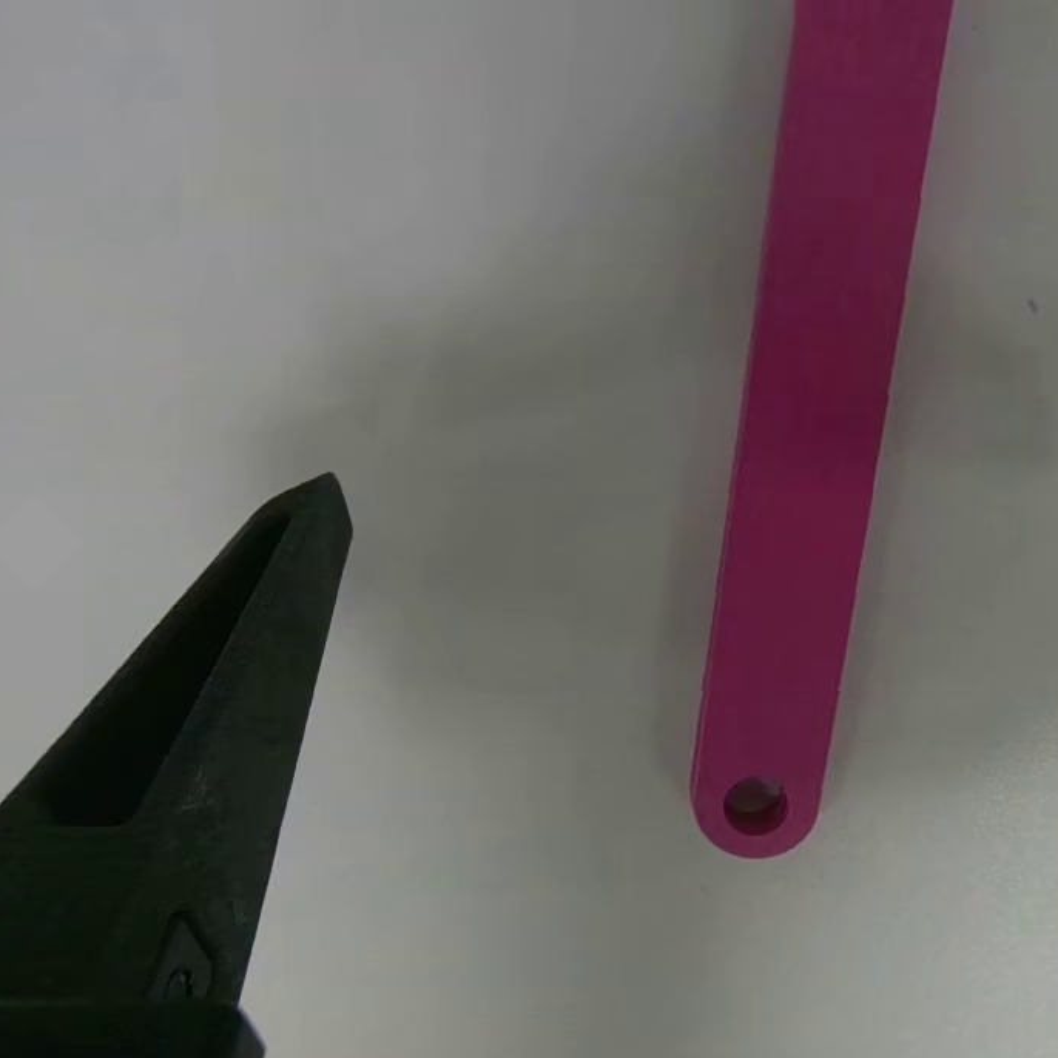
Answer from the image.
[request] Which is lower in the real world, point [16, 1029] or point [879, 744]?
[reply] It's point [879, 744].
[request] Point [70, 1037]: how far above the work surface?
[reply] Its height is 3.6 inches.
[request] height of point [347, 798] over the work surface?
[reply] It's 0.0 inches up.
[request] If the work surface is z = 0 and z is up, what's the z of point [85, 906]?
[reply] Its height is 3.2 inches.
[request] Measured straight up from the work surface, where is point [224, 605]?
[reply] Its height is 1.9 inches.
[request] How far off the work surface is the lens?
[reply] It's 5.4 inches up.
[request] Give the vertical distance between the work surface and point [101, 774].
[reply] Its height is 2.7 inches.
